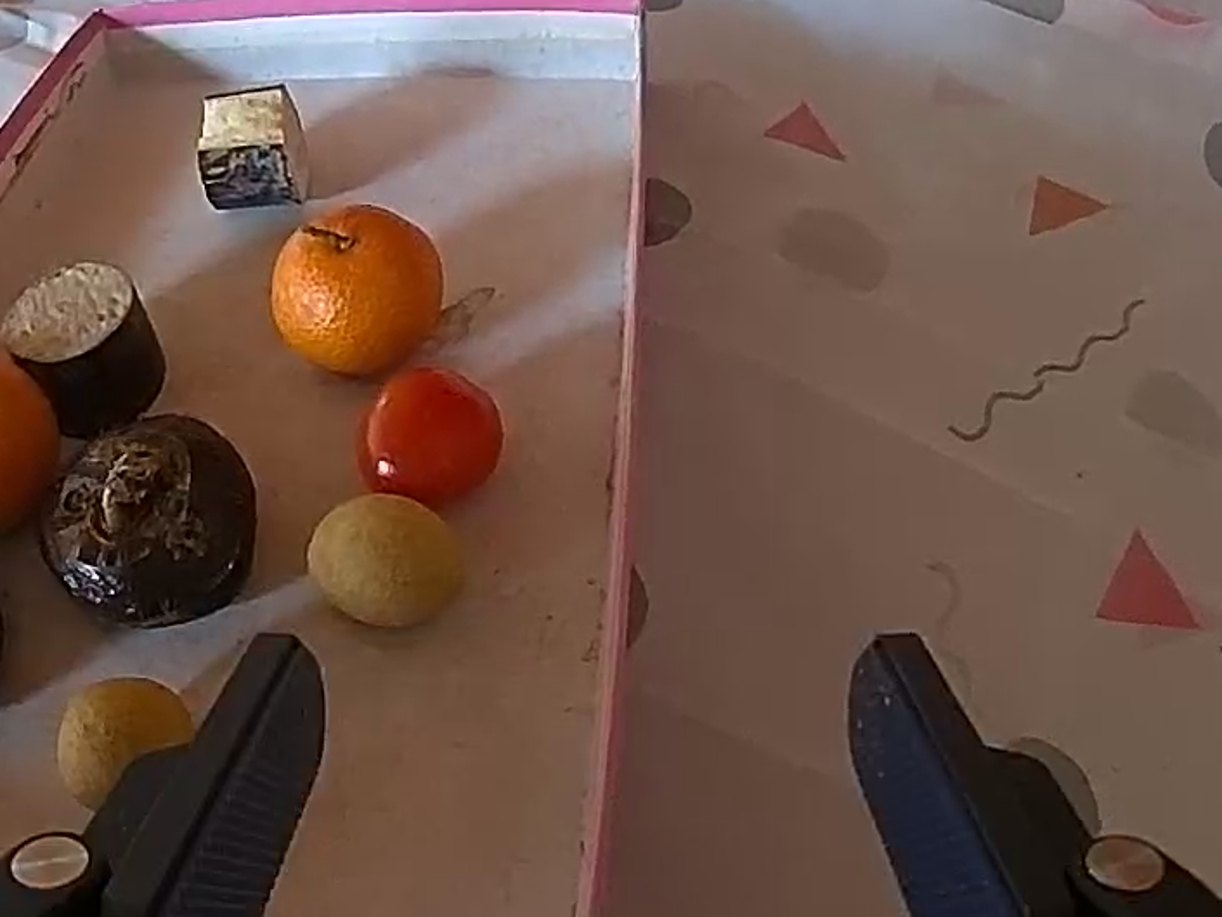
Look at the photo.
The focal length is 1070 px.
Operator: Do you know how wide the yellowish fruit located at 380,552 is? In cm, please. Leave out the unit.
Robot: 2.7
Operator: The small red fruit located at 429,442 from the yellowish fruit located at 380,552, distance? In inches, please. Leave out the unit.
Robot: 1.0
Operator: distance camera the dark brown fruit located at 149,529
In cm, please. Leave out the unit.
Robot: 19.0
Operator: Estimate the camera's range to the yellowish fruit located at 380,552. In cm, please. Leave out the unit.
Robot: 19.2
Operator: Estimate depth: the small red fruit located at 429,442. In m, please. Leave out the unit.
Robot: 0.208
